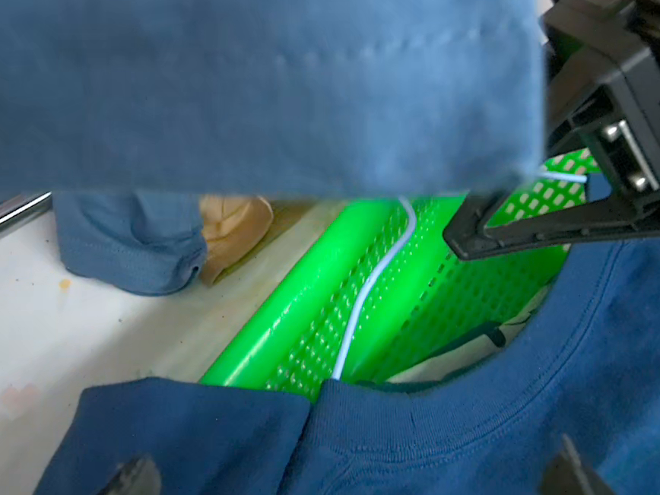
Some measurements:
Now determine: the surface at <127, 309> or the surface at <572, 357>, which is farther from the camera? -> The surface at <127, 309>
Range to the surface at <276, 249>? Measure in inches. -> 13.0 in
Depth reading at the surface at <425, 309>? Measure in inches. -> 12.6 in
